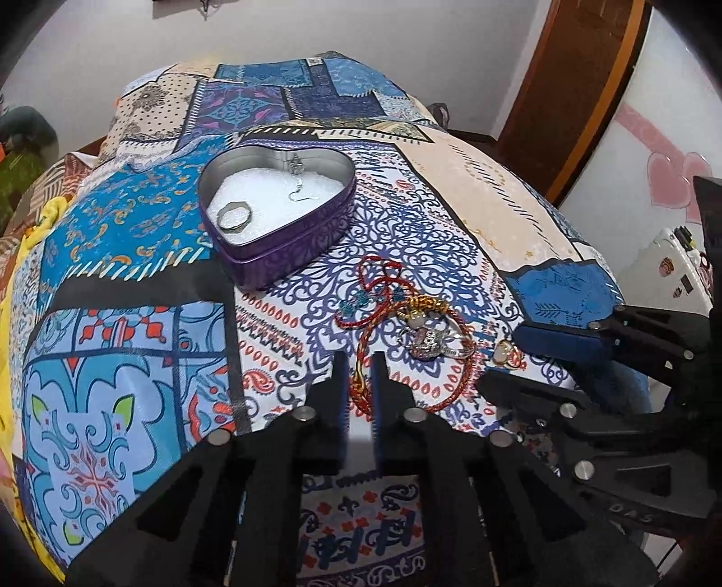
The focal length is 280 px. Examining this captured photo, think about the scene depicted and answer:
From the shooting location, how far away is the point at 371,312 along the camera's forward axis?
0.454 feet

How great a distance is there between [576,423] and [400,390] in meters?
0.067

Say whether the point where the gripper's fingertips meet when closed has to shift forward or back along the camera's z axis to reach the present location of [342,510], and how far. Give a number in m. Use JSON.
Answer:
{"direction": "back", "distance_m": 0.051}

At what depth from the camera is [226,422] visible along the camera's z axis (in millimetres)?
102

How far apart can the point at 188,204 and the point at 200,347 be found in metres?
0.118

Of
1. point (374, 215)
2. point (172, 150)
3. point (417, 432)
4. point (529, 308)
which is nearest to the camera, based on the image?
point (417, 432)

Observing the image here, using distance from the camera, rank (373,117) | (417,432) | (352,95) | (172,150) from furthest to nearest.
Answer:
(352,95) → (373,117) → (172,150) → (417,432)

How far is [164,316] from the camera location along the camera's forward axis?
11.6cm

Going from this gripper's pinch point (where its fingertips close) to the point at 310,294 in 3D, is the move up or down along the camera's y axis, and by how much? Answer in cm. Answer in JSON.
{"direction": "up", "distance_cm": 3.3}

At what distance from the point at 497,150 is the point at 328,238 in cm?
225.8

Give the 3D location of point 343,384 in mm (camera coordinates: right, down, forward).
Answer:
(-7, 33, 96)

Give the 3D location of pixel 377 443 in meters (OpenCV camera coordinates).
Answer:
(0.004, 0.044, 0.072)

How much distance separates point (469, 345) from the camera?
131 millimetres

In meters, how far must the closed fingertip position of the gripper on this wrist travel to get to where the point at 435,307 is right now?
0.049

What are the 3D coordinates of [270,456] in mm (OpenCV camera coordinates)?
(-24, 43, 60)

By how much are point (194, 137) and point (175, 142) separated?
4.0cm

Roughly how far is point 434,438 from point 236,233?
0.433 ft

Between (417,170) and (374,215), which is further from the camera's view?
(417,170)

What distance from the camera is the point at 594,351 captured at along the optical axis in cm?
10.4

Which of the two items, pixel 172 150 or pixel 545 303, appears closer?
pixel 545 303

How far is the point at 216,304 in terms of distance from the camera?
13.5 cm

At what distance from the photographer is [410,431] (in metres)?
0.073

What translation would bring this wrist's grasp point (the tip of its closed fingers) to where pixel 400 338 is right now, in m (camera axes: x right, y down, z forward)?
(0.019, -0.012, 0.001)

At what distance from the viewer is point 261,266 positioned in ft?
0.429

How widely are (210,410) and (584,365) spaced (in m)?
0.192

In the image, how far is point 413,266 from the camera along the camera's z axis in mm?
160
